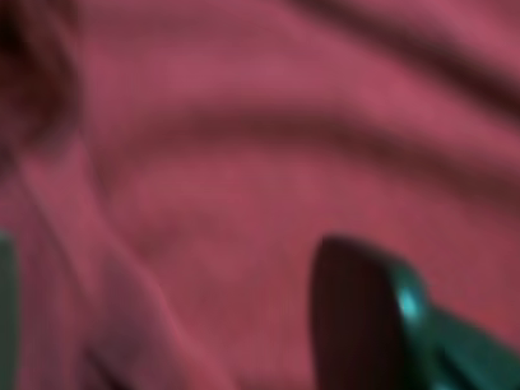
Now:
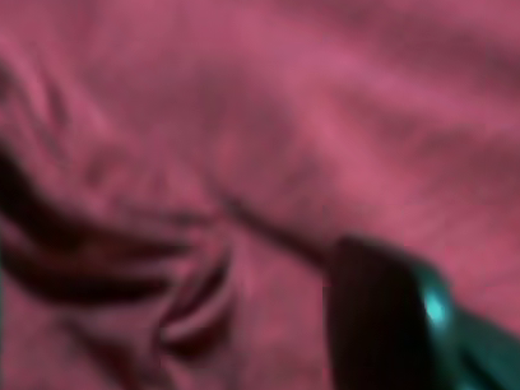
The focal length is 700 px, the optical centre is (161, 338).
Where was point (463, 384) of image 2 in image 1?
on the gripper
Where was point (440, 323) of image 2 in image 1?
on the gripper
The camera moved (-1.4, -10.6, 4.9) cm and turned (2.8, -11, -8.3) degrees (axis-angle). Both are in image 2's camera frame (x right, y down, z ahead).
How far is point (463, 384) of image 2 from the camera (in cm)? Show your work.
Match in image 1: it moves with the camera, so can't triangulate
Depth by eye ≈ 7.8 cm
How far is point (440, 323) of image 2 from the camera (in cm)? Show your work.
Match in image 1: it moves with the camera, so can't triangulate
Depth by eye ≈ 8.1 cm
